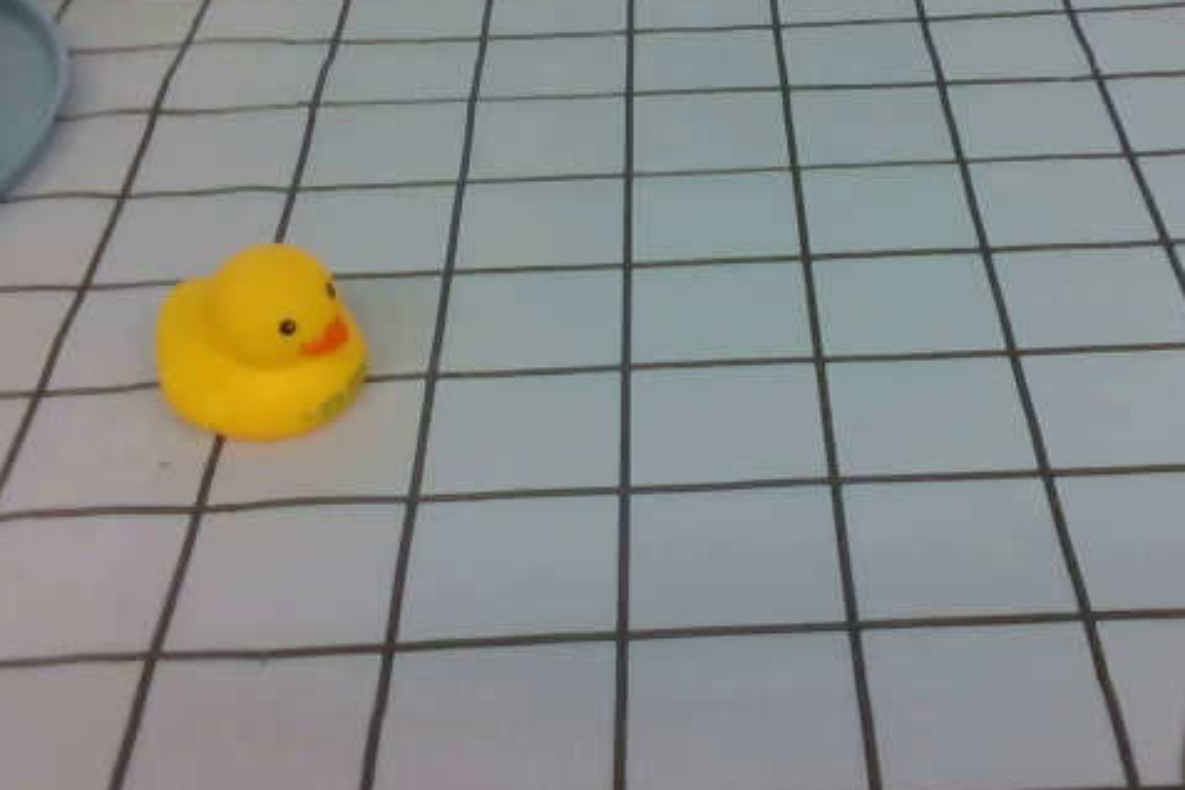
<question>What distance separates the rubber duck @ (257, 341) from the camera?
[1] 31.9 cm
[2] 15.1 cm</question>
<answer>[1] 31.9 cm</answer>
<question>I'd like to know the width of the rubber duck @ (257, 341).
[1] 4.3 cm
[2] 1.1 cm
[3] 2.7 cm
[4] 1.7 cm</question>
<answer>[1] 4.3 cm</answer>
